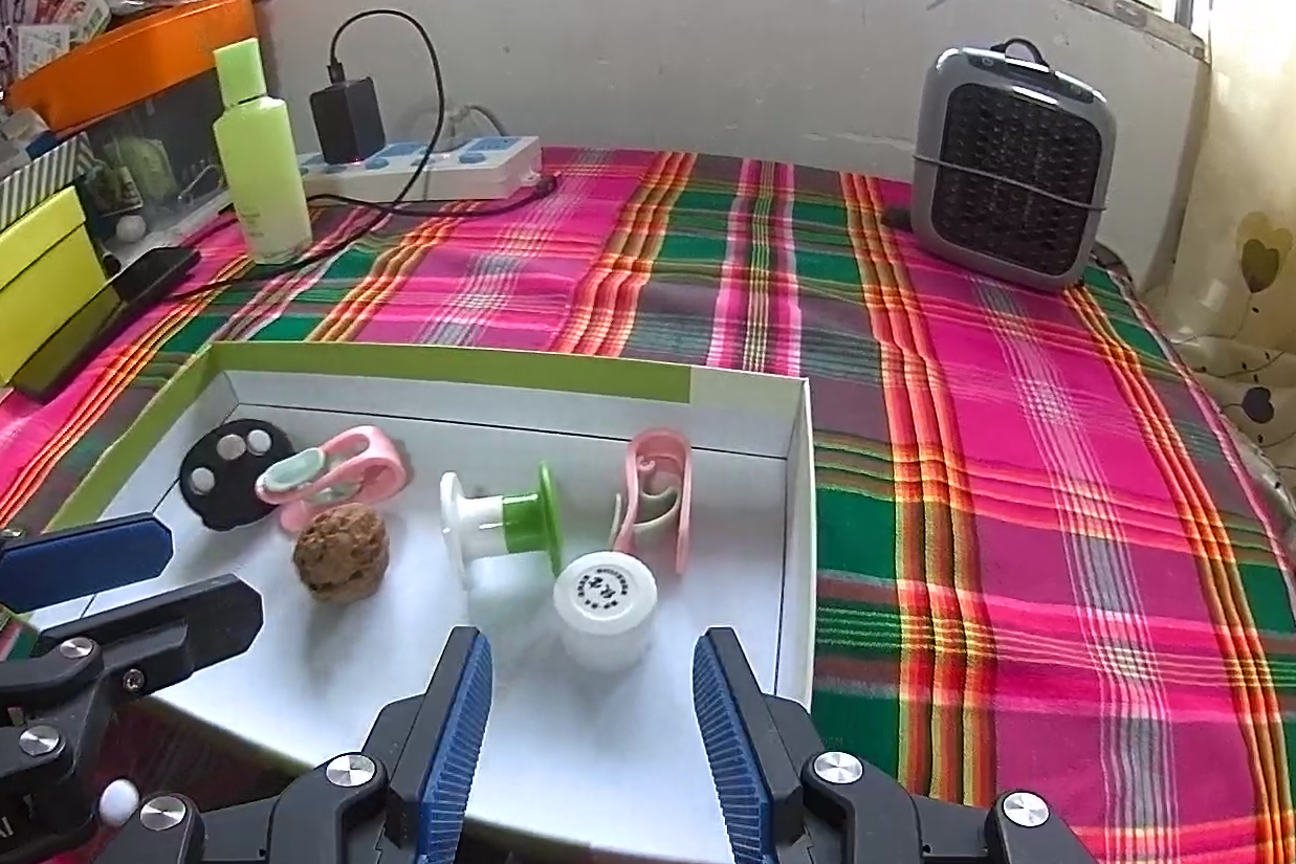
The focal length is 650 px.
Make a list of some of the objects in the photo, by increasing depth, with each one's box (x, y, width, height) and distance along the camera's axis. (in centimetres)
white round container: [553, 552, 105, 122]; 16.0 cm
green white plastic spool: [440, 464, 124, 125]; 17.4 cm
pink plastic clip: [610, 429, 81, 146]; 19.0 cm
pink plastic clip: [256, 426, 153, 110]; 20.1 cm
black round object: [178, 419, 121, 112]; 20.2 cm
gray portable heater: [911, 39, 205, 251]; 25.8 cm
light green bottle: [214, 39, 97, 224]; 31.7 cm
white power strip: [300, 136, 242, 67]; 39.3 cm
black power adapter: [310, 61, 76, 103]; 41.8 cm

